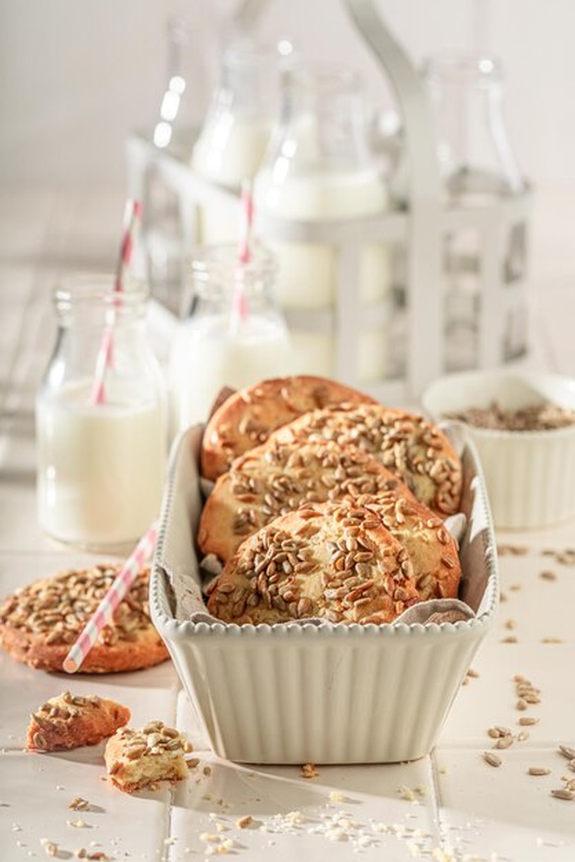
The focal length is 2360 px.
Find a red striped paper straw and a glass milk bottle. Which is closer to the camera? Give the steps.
Red striped paper straw: pixel (119, 288), depth ≈ 110.9 cm
Glass milk bottle: pixel (326, 192), depth ≈ 124.9 cm
Comparison: 110.9 < 124.9
Closer: red striped paper straw
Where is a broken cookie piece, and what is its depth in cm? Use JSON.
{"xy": [73, 722], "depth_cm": 92.5}
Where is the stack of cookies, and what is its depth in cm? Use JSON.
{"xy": [327, 506], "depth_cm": 94.3}
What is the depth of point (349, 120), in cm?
123.6
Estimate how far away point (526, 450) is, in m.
1.133
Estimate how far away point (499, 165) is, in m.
1.312
